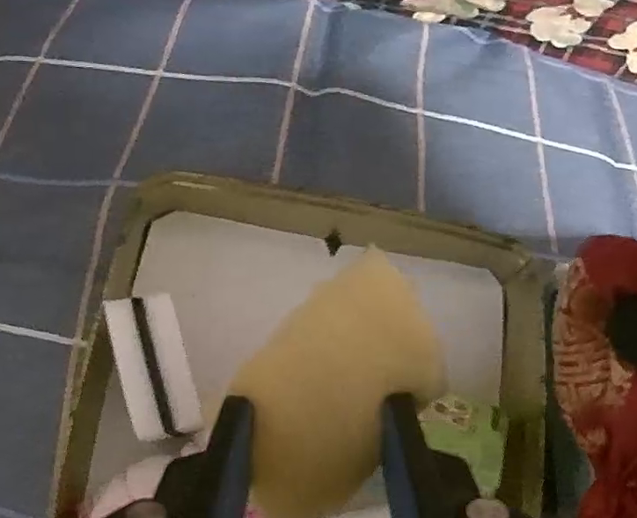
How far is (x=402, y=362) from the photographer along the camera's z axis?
5.01 inches

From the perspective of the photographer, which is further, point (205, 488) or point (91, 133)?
point (91, 133)

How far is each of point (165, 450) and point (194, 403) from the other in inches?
2.09

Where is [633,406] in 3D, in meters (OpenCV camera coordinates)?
(0.098, 0.045, 0.141)

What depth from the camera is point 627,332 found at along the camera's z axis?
0.449ft

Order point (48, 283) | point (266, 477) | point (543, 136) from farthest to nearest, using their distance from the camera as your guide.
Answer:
1. point (543, 136)
2. point (48, 283)
3. point (266, 477)

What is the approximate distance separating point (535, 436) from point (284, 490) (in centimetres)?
14.5

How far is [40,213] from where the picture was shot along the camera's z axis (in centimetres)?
27.4

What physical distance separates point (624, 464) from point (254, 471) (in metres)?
0.120

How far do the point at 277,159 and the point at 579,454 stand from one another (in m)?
0.231

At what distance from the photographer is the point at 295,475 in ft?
0.391

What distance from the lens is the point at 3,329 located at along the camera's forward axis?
0.799ft

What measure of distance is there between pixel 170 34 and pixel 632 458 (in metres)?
0.360

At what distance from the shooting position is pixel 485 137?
0.346 metres

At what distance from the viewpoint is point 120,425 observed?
227 mm

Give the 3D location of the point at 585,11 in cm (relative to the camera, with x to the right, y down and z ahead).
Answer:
(20.9, -19.5, 35.2)

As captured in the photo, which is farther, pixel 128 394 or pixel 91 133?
pixel 91 133

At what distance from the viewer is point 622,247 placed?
0.459 feet

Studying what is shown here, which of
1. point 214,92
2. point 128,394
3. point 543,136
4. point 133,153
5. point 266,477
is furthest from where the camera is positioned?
point 543,136

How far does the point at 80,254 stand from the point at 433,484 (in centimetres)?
23.9

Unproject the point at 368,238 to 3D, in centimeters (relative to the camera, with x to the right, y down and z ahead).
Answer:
(2.6, -1.1, 27.7)

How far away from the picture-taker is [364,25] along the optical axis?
0.370 m

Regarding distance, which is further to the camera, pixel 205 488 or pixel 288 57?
pixel 288 57
